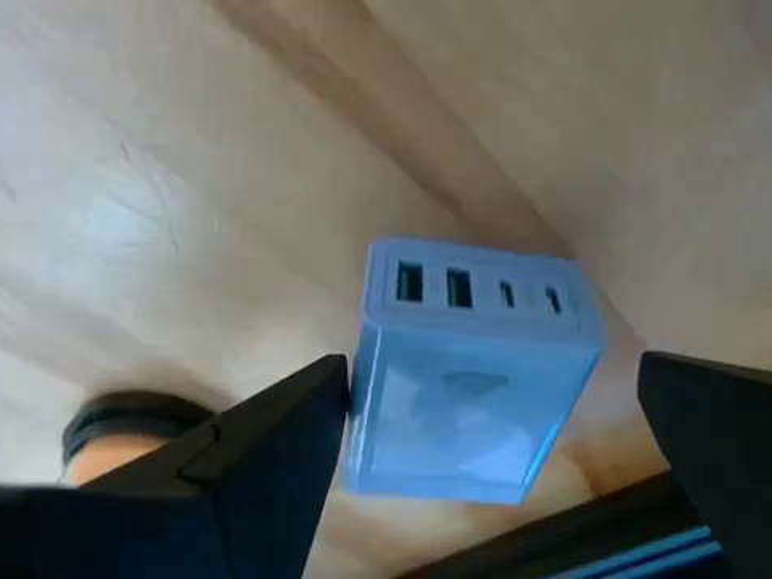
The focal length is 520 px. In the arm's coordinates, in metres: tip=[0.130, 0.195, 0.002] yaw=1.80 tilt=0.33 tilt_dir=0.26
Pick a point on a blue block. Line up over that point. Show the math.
Blue block: pixel (480, 348)
Where the gripper would land: (503, 377)
Gap right in the image ≈ -0.006 m
Gap up in the image ≈ 0.020 m
Image right, in the arm's axes = (cos(yaw), sin(yaw)) = (cos(1.80), sin(1.80)) = (-0.227, 0.974)
Image up, in the arm's axes = (-sin(yaw), cos(yaw)) = (-0.974, -0.227)
Move = gap right * image right + gap up * image up = -0.006 * (-0.227, 0.974) + 0.020 * (-0.974, -0.227) = (-0.018, -0.010) m
New position = tip + move = (0.130, 0.195) + (-0.018, -0.010) = (0.112, 0.185) m
Length of the move = sqrt((-0.018)^2 + (-0.010)^2) = 0.021 m
Lined up already (within 0.02 m)? 0.021 >= 0.02, so no
